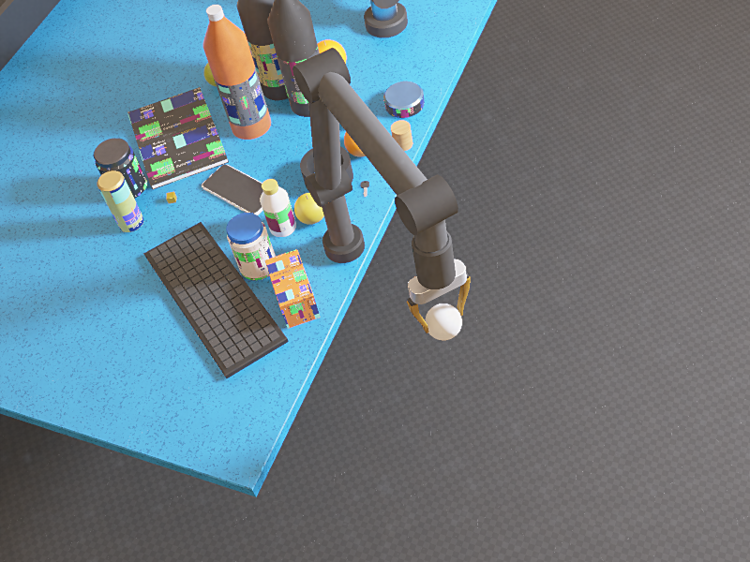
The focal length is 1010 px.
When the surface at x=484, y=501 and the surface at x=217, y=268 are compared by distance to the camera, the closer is the surface at x=217, y=268.
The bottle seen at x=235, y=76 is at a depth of 2.0 meters.
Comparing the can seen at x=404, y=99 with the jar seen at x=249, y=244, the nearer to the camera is the jar.
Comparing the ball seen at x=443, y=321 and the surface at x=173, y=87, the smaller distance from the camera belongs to the ball seen at x=443, y=321.
